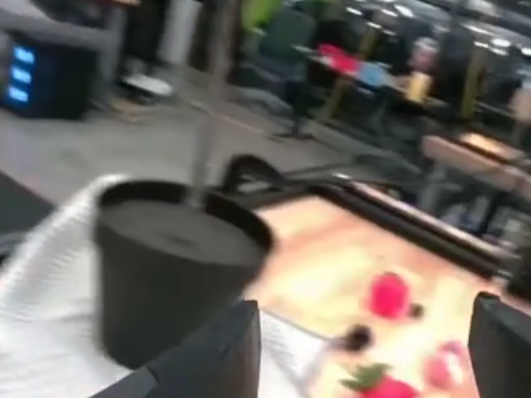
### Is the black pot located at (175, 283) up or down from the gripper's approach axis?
down

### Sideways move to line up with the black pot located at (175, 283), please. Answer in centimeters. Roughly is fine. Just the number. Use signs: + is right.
-9

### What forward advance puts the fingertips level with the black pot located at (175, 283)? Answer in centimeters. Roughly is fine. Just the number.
17

